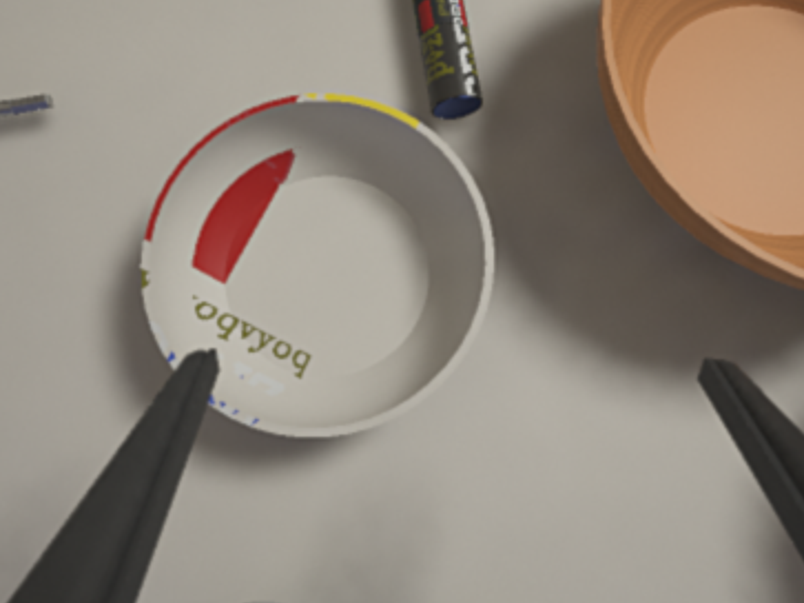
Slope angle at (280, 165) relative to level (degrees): 43
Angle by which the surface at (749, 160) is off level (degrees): 0
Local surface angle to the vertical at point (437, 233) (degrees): 49
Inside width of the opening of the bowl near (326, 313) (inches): 3
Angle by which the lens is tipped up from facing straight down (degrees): 9
